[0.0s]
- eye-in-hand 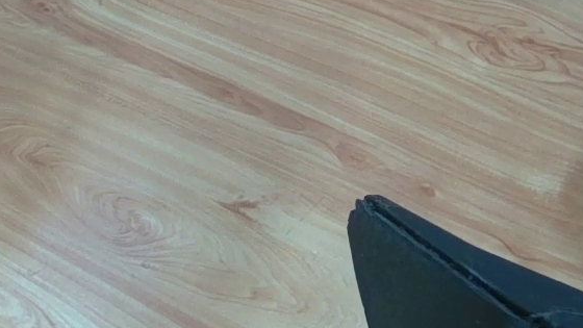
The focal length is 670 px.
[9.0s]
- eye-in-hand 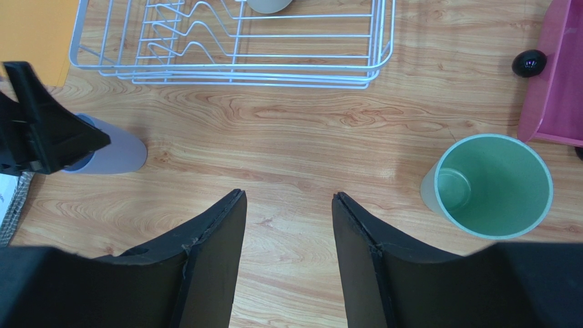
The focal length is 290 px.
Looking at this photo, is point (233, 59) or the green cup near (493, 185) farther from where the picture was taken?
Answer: point (233, 59)
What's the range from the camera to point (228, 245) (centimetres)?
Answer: 11.3 centimetres
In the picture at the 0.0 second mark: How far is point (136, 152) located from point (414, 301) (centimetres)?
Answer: 32.7 centimetres
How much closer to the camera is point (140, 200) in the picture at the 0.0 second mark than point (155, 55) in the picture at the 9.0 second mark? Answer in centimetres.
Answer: 7.1 centimetres
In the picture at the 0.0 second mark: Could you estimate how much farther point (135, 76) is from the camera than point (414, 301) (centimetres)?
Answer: 31.3 centimetres
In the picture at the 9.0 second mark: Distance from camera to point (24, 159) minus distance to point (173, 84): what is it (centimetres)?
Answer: -21.0 centimetres
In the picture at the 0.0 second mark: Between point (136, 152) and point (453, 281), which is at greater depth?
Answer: point (136, 152)
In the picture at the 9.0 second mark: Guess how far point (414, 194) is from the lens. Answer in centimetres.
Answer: 37.3 centimetres
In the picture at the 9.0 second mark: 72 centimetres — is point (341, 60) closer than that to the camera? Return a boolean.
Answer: true
